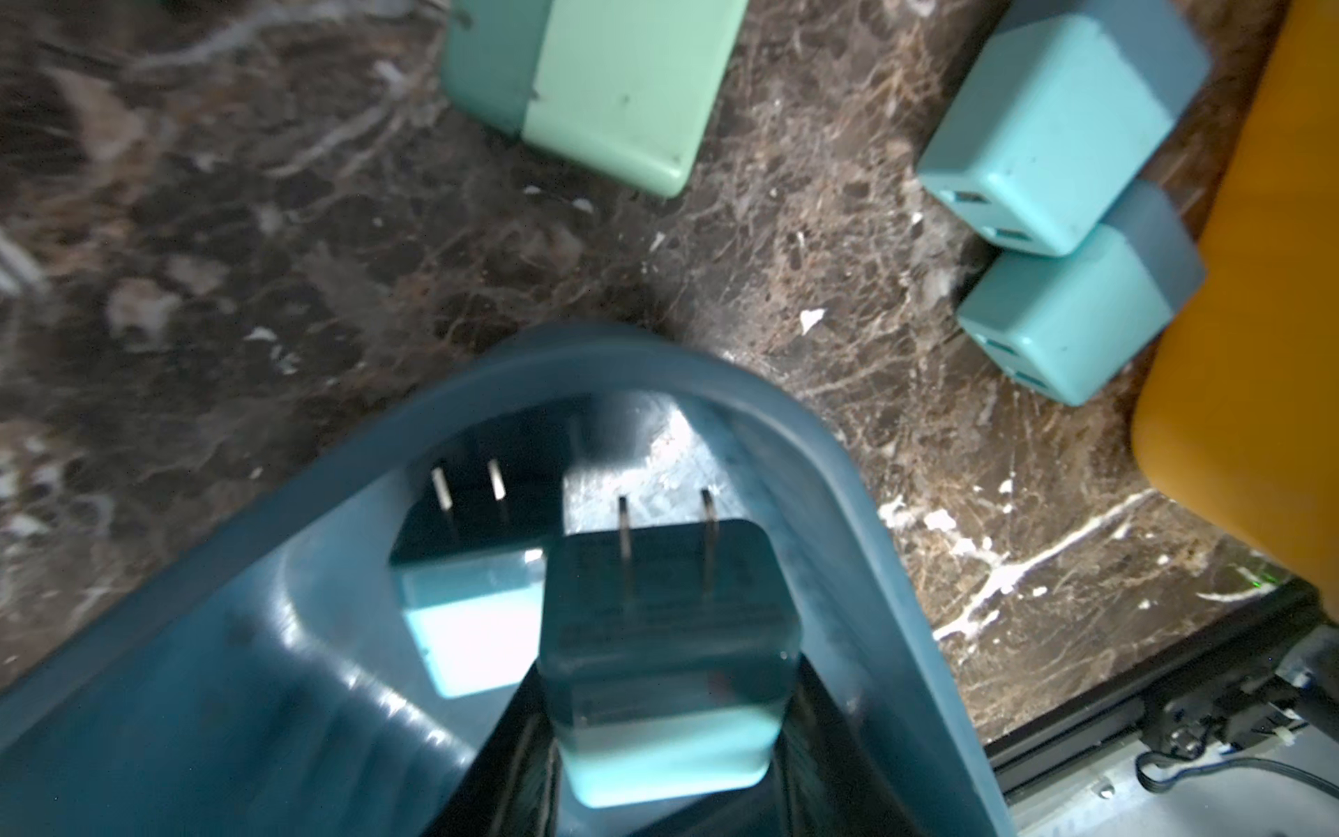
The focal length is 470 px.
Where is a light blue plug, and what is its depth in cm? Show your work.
Location: (1085, 79)
Opposite edges: (980, 55), (1143, 163)
Apparent span = √((1143 - 980)² + (163 - 55)²) = 196 px
True span ≈ 4.4 cm
Distance from the camera = focal length × true span / apparent span = 470 × 4.4 / 196 = 10.6 cm
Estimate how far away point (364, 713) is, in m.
0.146
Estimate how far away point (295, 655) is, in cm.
13.4
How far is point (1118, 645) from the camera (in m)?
0.239
